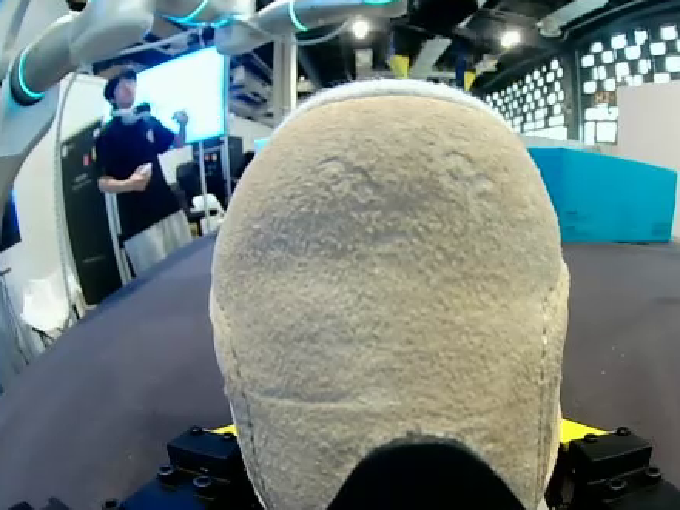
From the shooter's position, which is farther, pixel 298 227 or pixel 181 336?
pixel 181 336

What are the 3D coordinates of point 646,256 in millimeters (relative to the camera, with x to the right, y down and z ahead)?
(413, -15, 298)

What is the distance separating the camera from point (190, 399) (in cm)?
16.4

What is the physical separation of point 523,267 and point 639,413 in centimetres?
13.9

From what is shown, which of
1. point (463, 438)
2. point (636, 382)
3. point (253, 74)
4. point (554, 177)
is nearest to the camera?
point (463, 438)

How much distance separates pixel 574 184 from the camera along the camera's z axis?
351 mm

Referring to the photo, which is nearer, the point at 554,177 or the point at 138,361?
the point at 138,361

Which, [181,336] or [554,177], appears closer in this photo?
[181,336]

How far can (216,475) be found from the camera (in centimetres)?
6.5

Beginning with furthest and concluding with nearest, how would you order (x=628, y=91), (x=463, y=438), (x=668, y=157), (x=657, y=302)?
(x=628, y=91)
(x=668, y=157)
(x=657, y=302)
(x=463, y=438)

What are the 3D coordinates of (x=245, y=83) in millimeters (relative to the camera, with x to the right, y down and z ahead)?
(-1987, -3341, 5573)

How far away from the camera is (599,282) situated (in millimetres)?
241

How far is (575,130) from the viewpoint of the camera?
4.275 meters

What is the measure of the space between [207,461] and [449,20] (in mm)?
513

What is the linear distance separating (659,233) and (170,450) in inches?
26.39

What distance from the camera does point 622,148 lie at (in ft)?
11.332

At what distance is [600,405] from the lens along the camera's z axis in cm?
10.7

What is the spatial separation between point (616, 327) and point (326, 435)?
233mm

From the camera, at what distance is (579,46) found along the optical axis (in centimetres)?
365.6

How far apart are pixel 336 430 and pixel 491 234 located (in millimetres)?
41

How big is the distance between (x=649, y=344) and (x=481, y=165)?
213mm

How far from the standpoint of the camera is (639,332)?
6.04 inches

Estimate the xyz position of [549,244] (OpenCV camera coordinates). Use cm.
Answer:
(3.7, -0.3, 5.0)
